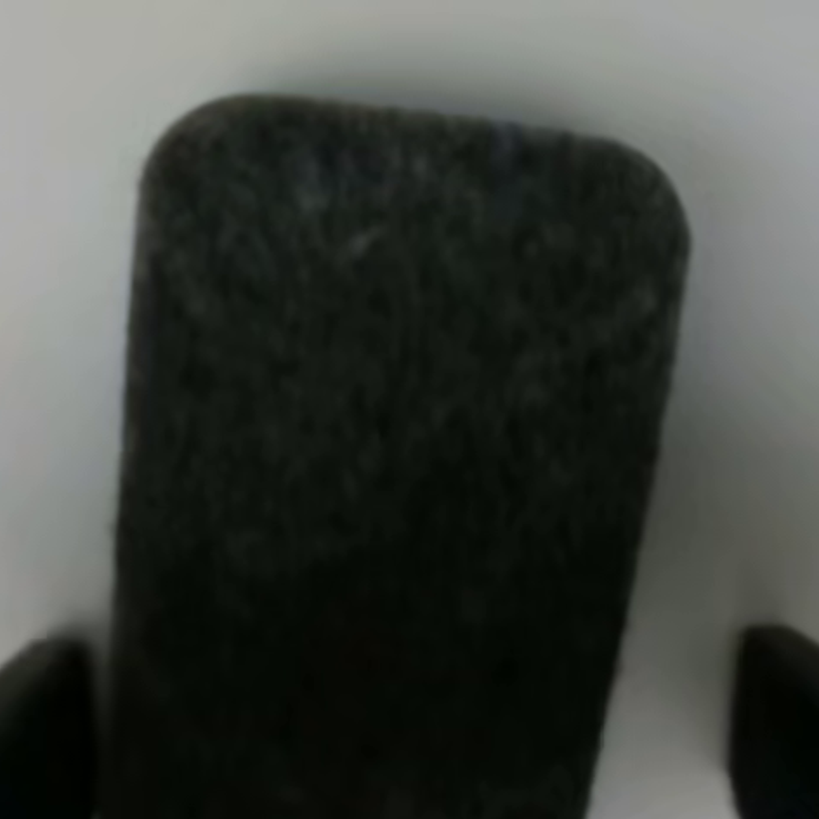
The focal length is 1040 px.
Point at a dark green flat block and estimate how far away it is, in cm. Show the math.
Position in the image: (398, 398)
Edge pixels: (123, 459), (648, 495)
Apparent size = √((648 − 123)² + (495 − 459)²) = 526 px
Actual size ≈ 5.6 cm
Depth = focal length × actual size ÷ apparent size = 1040 × 5.6 ÷ 526 = 11.1 cm
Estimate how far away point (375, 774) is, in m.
0.12
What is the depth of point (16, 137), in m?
0.12
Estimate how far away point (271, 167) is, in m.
0.10
